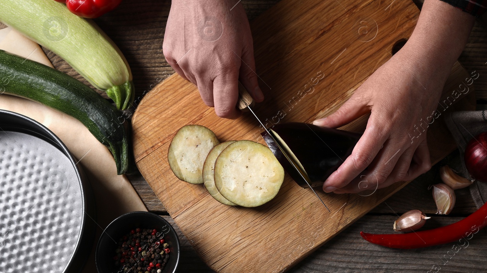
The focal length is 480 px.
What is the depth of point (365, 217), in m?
0.487
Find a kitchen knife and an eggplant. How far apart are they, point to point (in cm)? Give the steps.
Kitchen knife: pixel (247, 105), depth ≈ 44.7 cm
Eggplant: pixel (311, 150), depth ≈ 43.4 cm
Gap across the image ≈ 7.1 cm
Depth gap = 44.7 − 43.4 = 1.3 cm
Total distance = √(gap across the image² + depth gap²) = √(7.1² + 1.3²) = 7.2 cm
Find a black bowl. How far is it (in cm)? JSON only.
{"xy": [113, 244], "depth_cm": 45.4}
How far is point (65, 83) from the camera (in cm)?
48.1
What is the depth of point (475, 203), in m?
0.490
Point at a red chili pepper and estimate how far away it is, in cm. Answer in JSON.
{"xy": [445, 230], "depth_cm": 47.5}
